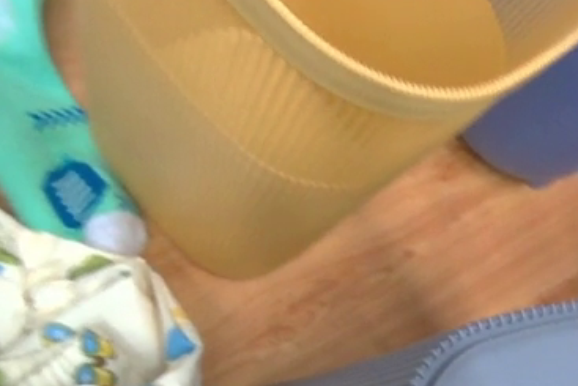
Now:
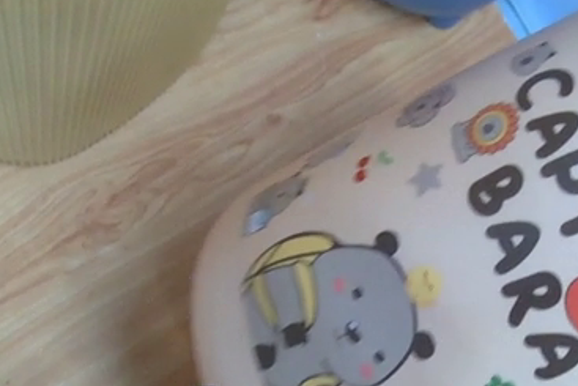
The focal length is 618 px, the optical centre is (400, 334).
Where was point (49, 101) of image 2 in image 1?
[290, 242]
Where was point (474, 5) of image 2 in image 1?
[564, 174]
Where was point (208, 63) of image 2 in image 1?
[365, 210]
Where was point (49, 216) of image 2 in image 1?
[248, 318]
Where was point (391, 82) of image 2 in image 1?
[496, 228]
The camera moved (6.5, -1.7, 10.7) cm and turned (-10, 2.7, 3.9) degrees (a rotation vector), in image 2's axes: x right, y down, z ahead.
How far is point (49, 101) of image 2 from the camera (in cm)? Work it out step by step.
In image 1: (290, 242)
Lens distortion: small
With the camera's turn undone = (290, 242) rotated by (10, -2.7, -3.9) degrees = (244, 135)
Shift in x = 244 - 49 = 195 px
Pixels from centre = 244 - 400 = -156 px
Depth = (focal length × move right - pixels from centre × move ahead) / shift = (618 × 6.5 - (-156) × 10.7) / 195 = (4017 - (-1669.2)) / 195 = 5686.2 / 195 = 29.2 cm
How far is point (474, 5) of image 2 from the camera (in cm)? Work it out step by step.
In image 1: (564, 174)
Lens distortion: small
With the camera's turn undone = (564, 174) rotated by (10, -2.7, -3.9) degrees = (527, 44)
Shift in x = 527 - 474 = 53 px
Pixels from centre = 527 - 400 = 127 px
Depth = (focal length × move right - pixels from centre × move ahead) / shift = (618 × 6.5 - 127 × 10.7) / 53 = (4017 - 1358.9) / 53 = 2658.1 / 53 = 50.2 cm
